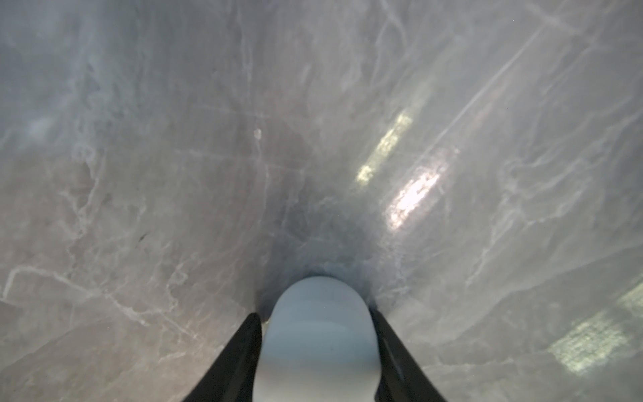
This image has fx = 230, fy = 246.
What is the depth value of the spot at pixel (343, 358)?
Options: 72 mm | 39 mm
72 mm

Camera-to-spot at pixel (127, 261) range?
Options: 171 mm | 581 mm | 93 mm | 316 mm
93 mm

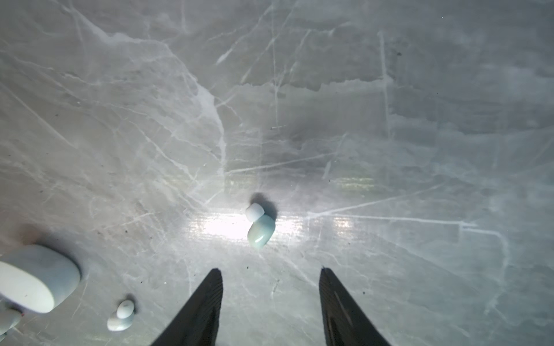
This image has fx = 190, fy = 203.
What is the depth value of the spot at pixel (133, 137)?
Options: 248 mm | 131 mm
131 mm

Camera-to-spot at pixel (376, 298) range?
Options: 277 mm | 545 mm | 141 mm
141 mm

